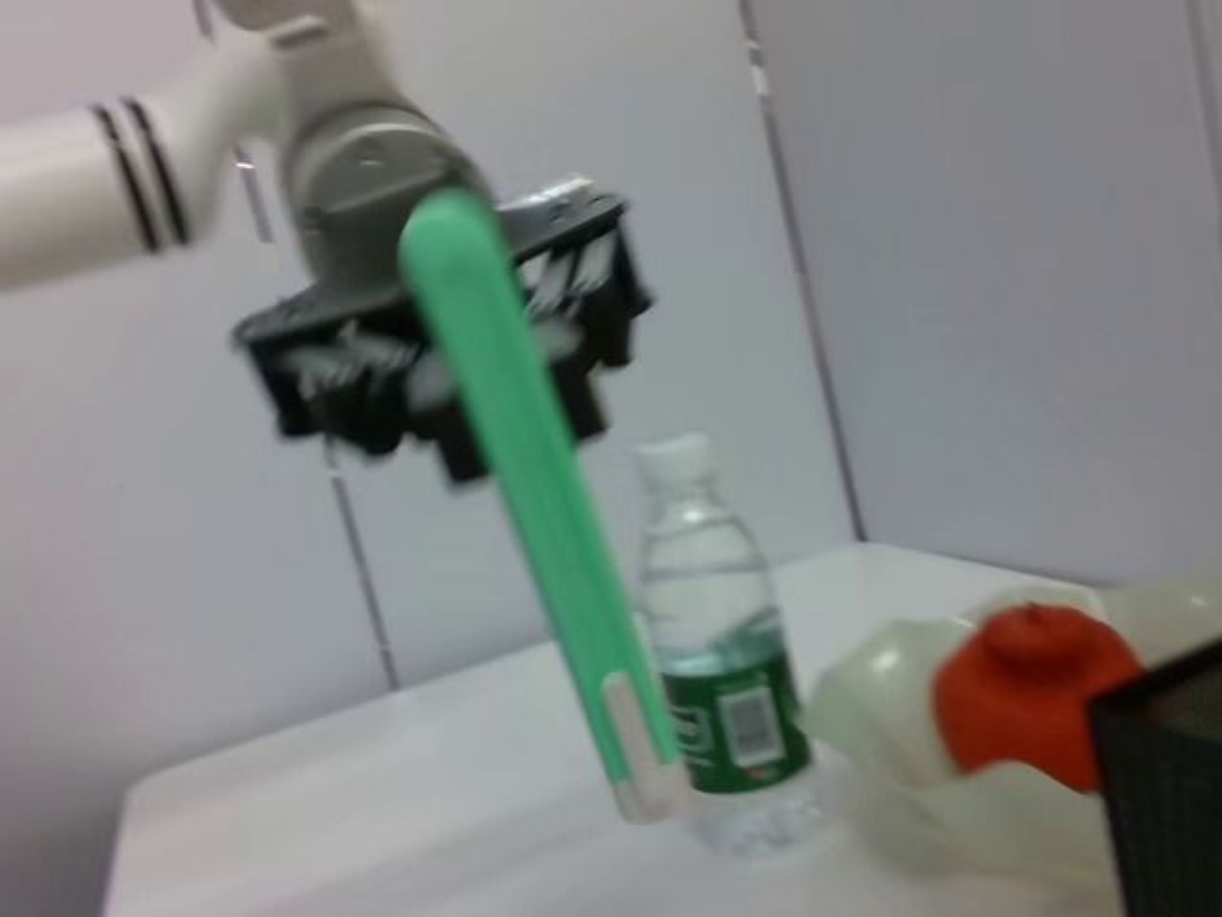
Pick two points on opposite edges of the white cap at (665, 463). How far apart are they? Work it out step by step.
Real size ≈ 3.1 cm
Edges: (640, 469), (711, 454)
Apparent size = √((711 − 640)² + (469 − 454)²) = 73 px
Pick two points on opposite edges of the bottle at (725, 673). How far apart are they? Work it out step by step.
Real size ≈ 18.0 cm
Edges: (671, 441), (767, 852)
Apparent size = √((767 − 671)² + (852 − 441)²) = 422 px
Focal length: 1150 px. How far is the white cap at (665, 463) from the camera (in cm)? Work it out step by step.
Depth = focal length × real size ÷ apparent size = 1150 × 3.1 ÷ 73 = 48.8 cm
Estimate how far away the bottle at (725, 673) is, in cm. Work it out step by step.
Depth = focal length × real size ÷ apparent size = 1150 × 18.0 ÷ 422 = 49.1 cm
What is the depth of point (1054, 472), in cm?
74.4
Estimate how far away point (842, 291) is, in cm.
90.2
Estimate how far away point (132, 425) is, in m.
0.81
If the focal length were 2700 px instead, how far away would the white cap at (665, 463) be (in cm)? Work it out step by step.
Depth = focal length × real size ÷ apparent size = 2700 × 3.1 ÷ 73 = 114.7 cm
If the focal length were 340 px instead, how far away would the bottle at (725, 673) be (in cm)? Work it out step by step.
Depth = focal length × real size ÷ apparent size = 340 × 18.0 ÷ 422 = 14.5 cm
